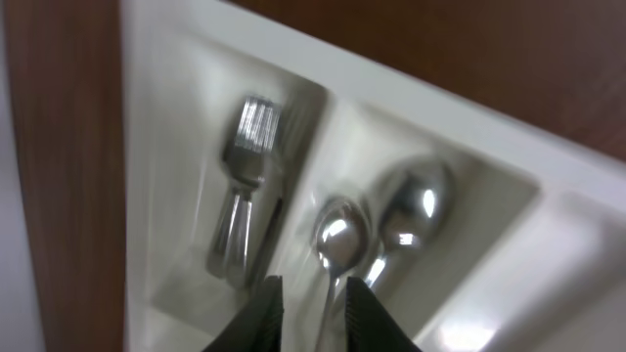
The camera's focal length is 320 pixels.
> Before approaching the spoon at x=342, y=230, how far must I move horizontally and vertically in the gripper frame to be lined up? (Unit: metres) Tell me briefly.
Go 0.023 m right and 0.062 m down.
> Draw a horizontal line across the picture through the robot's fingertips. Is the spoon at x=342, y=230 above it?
Yes.
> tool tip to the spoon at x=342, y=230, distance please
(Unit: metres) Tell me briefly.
Estimated at 0.139 m.
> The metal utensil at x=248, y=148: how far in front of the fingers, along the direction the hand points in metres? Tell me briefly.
0.138 m more.
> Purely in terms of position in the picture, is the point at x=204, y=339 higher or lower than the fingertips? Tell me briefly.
The point at x=204, y=339 is lower in the picture.
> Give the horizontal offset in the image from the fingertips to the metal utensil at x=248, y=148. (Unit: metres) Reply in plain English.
0.044 m left to line up with the metal utensil at x=248, y=148.
